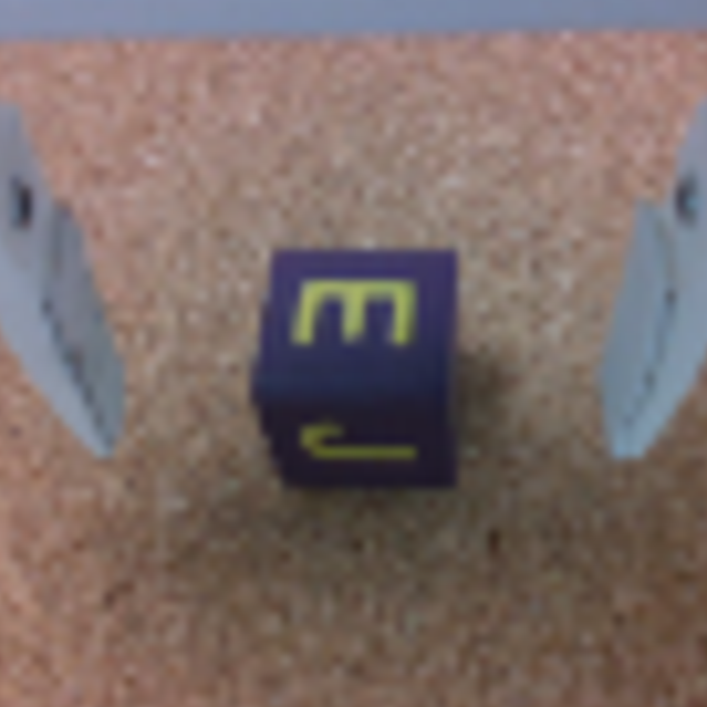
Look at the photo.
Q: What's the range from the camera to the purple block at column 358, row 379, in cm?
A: ~18.3 centimeters
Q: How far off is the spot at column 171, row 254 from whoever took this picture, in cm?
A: ~25.6 centimeters
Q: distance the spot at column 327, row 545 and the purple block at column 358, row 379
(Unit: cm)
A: ~4.2 centimeters
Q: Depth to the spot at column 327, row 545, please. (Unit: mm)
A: ~209 millimeters
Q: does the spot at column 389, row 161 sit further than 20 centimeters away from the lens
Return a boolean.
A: true
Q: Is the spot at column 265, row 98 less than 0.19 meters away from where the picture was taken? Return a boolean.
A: false
